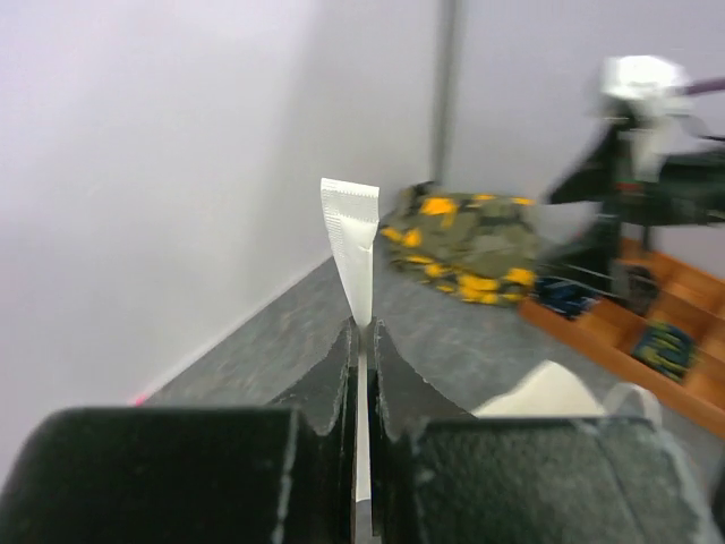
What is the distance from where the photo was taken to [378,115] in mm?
836

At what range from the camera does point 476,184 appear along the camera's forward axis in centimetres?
102.8

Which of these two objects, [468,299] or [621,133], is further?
[468,299]

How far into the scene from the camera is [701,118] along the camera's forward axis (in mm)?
667

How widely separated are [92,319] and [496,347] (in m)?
0.611

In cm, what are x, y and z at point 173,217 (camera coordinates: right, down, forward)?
(-27.1, -7.8, 61.4)

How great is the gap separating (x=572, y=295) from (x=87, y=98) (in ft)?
2.375

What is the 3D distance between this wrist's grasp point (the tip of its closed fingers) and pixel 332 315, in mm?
666

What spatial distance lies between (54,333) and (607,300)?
828 mm

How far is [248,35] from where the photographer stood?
1.859 ft

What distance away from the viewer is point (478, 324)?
0.780 meters

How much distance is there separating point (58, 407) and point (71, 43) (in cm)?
47.4

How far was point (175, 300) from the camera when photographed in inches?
26.92

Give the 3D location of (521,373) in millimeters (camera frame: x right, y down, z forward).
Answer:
(245, 161, 711)

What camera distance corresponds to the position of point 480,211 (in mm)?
924

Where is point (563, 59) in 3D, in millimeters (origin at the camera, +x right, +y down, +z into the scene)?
(330, -362, 744)

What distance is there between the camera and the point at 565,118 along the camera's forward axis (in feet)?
2.620

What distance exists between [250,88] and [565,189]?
1.415 ft

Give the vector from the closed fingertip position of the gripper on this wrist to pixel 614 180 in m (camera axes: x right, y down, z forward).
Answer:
(0.182, -0.087, 0.174)

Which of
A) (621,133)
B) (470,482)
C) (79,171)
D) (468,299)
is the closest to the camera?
(470,482)

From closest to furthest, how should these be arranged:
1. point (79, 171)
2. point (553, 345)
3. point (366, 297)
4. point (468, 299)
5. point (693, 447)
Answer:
1. point (366, 297)
2. point (79, 171)
3. point (693, 447)
4. point (553, 345)
5. point (468, 299)

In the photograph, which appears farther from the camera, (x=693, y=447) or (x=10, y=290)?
(x=693, y=447)

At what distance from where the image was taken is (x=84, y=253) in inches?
21.36

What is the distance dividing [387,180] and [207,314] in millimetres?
467

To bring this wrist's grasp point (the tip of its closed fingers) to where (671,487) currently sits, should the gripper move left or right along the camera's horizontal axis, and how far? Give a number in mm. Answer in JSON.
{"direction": "right", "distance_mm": 23}

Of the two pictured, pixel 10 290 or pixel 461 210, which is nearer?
pixel 10 290

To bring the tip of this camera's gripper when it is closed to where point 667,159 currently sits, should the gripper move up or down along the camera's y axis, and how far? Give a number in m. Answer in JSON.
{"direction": "up", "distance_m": 0.104}
